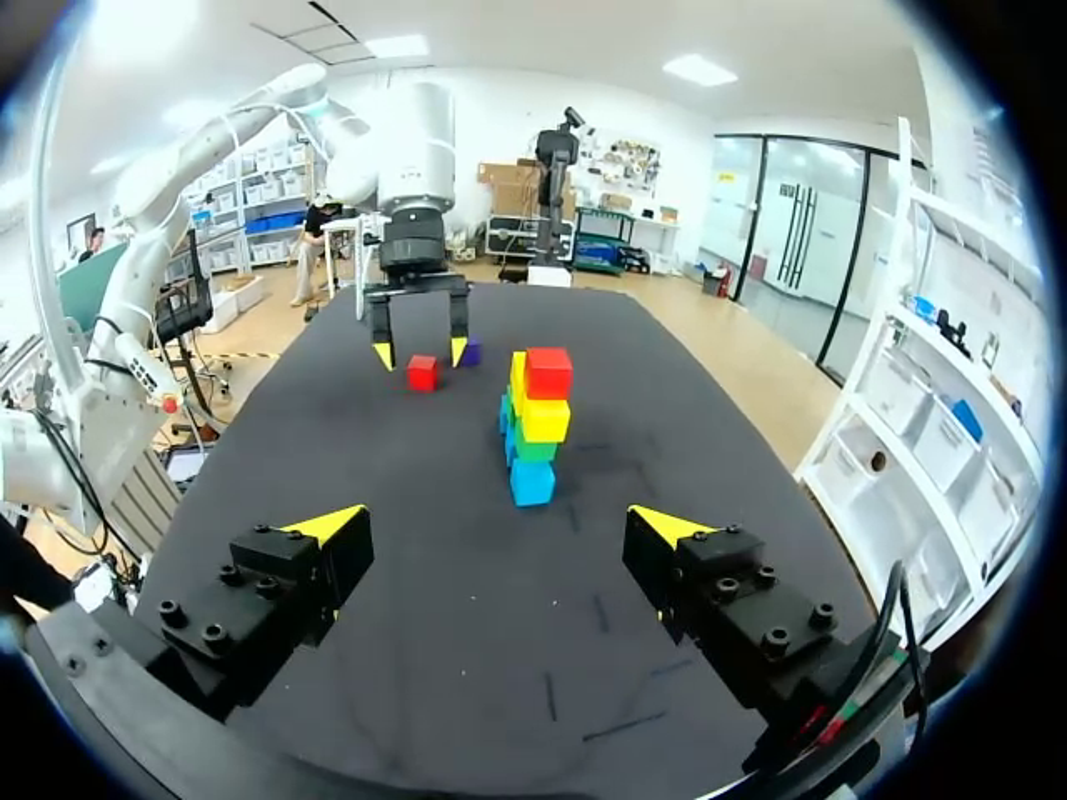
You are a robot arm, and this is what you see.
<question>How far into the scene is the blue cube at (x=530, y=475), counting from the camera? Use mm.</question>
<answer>279 mm.</answer>
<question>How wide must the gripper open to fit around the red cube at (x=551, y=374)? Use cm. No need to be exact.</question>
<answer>3 cm.</answer>
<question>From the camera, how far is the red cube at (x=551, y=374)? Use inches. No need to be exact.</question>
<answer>10 in.</answer>
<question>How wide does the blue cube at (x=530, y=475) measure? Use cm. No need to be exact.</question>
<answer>4 cm.</answer>
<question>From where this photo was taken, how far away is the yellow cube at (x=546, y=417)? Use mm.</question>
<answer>260 mm.</answer>
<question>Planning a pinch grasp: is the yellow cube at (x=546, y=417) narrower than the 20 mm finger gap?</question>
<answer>No.</answer>
